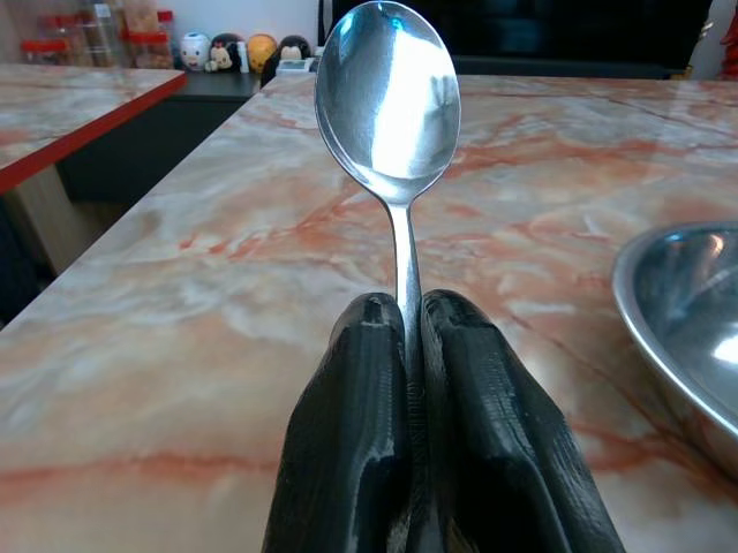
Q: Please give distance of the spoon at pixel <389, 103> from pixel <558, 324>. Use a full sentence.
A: Between the spoon at pixel <389, 103> and pixel <558, 324>, the distance is 16.2cm.
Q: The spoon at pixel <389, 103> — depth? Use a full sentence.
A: In camera coordinates, the spoon at pixel <389, 103> has a depth of 12.9cm.
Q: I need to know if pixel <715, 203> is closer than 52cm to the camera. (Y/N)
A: Y
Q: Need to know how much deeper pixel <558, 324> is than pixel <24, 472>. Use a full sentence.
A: From the camera, pixel <558, 324> is more distant than pixel <24, 472> by 6.8cm.
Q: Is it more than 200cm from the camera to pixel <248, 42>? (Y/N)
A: N
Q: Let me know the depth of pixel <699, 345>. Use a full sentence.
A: From the look of it, pixel <699, 345> is 20.7cm from the camera.
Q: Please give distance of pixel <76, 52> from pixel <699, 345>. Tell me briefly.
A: The Euclidean distance from pixel <76, 52> to pixel <699, 345> measures 163.1cm.
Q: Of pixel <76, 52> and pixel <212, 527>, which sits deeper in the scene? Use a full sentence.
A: Between pixel <76, 52> and pixel <212, 527>, the greater distance from the camera belongs to pixel <76, 52>.
